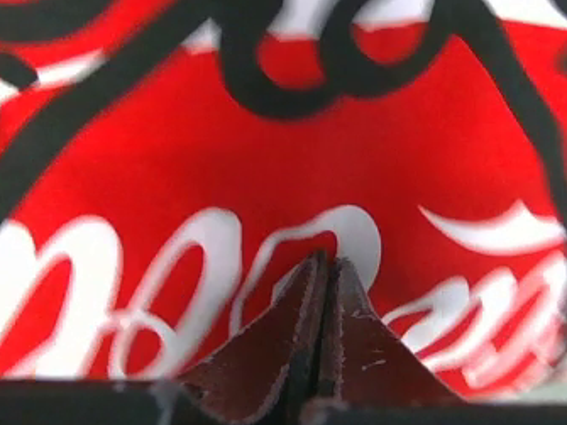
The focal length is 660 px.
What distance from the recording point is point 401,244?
145 mm

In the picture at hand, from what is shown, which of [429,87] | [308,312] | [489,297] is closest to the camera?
[308,312]

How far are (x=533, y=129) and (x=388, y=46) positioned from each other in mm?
42

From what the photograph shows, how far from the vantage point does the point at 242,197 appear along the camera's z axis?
13.1cm

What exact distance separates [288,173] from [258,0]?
0.110ft

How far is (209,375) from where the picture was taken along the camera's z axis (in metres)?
0.08

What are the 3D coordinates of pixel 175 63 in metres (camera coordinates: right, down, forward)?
(-0.019, -0.026, 0.118)

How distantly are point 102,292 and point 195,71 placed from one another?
4.6 cm

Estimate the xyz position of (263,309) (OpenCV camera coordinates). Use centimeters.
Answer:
(-0.4, 2.0, 14.3)

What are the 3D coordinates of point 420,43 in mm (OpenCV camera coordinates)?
(27, -33, 125)

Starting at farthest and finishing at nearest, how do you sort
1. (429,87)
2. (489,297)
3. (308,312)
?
(489,297) → (429,87) → (308,312)

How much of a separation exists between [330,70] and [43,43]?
4.9cm

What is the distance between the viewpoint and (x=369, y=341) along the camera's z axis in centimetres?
9.6

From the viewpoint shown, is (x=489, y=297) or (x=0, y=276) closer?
(x=0, y=276)

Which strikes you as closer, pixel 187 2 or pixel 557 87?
pixel 187 2

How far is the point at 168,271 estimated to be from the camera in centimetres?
13.4

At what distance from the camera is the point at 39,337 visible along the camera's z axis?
0.432ft

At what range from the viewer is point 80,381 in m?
0.04

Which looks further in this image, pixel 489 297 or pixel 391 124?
pixel 489 297

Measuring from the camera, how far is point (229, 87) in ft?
0.40

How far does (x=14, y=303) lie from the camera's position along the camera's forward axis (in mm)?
128

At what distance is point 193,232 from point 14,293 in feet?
0.11

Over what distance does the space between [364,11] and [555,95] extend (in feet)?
0.17
